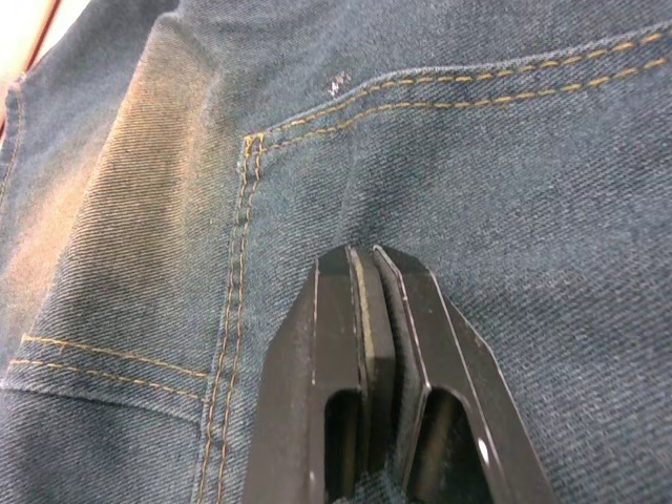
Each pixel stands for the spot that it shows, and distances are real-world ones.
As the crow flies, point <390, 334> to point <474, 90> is 60 mm.
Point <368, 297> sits 69 mm from the camera.
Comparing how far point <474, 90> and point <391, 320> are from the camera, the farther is point <474, 90>.
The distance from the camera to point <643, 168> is 71 mm.
